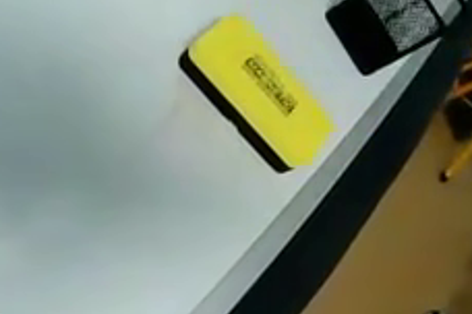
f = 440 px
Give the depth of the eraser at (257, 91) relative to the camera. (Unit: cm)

28.1 centimeters.

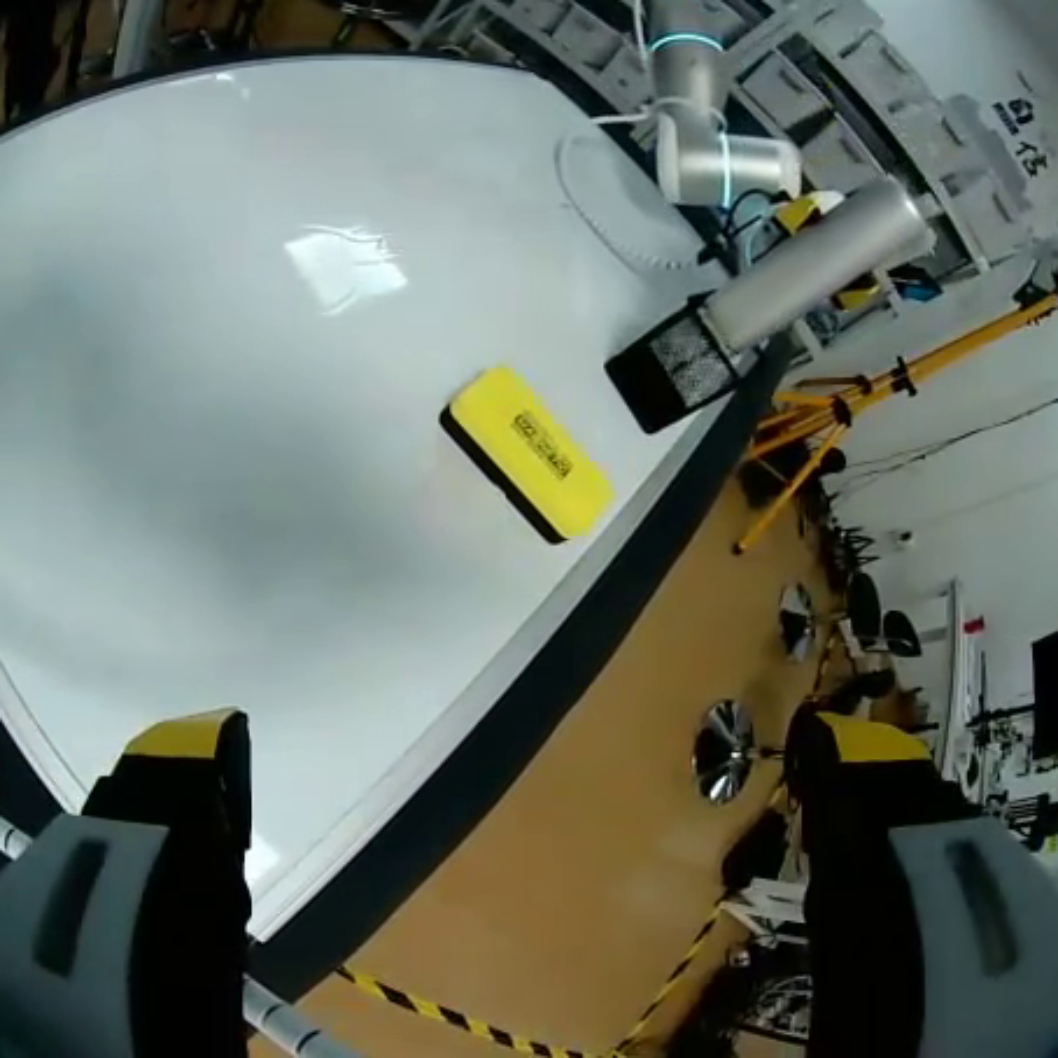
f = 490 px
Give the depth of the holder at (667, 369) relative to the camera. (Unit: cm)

35.9 centimeters.

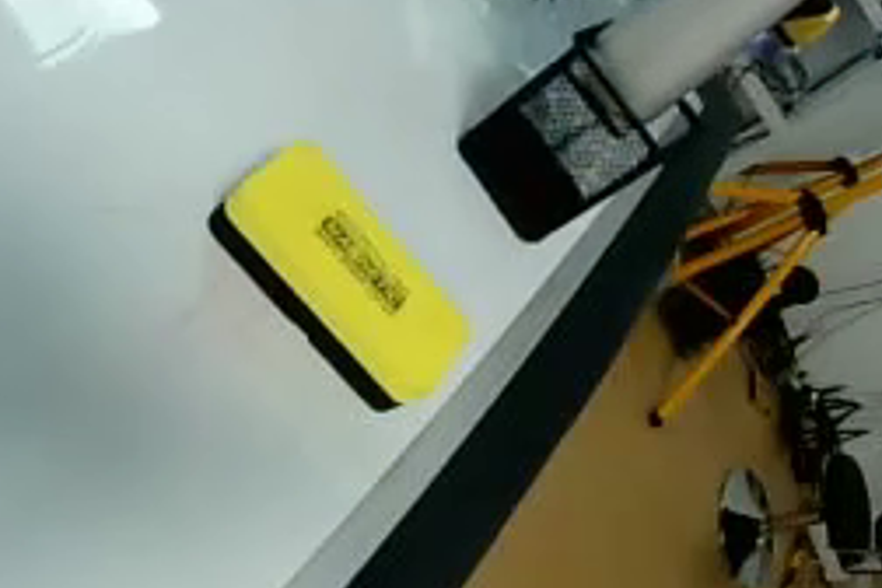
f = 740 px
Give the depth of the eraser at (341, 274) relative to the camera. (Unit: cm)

28.1 centimeters.

